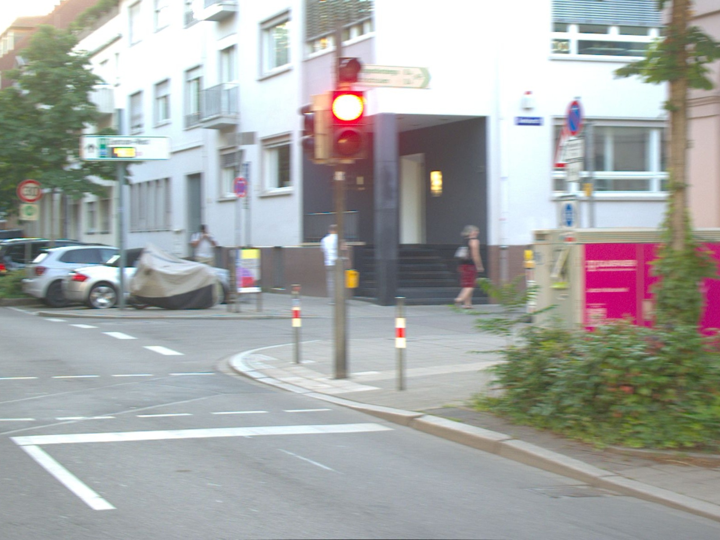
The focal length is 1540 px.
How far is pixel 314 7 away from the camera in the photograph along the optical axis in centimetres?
3749

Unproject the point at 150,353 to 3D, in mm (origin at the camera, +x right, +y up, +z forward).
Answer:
(-2762, -1102, 20407)

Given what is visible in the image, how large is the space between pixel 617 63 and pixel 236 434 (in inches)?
910

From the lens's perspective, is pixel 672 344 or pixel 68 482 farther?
pixel 672 344

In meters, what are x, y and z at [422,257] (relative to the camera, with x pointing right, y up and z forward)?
(1.44, 0.29, 35.52)

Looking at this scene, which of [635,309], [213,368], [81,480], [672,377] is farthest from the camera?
[213,368]

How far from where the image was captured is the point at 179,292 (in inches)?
1257

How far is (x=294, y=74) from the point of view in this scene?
38982mm

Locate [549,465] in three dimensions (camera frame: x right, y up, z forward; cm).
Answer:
(135, -138, 1100)

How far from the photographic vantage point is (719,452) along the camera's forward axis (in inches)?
421

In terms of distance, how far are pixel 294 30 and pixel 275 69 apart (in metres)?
1.22

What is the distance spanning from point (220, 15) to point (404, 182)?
13.5m

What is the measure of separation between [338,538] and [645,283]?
619 cm

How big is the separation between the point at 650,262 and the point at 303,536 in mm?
6301

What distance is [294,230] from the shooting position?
39.2 m

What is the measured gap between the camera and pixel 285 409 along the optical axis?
48.2ft

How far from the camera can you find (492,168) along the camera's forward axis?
33.8 m

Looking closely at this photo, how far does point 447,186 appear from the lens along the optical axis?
1425 inches

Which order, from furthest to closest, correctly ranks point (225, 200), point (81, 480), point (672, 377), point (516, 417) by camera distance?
point (225, 200) > point (516, 417) > point (672, 377) > point (81, 480)

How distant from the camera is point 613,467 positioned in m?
10.8

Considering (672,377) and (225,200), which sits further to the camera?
(225,200)

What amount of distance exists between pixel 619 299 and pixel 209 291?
19.1m

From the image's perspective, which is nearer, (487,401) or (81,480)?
(81,480)
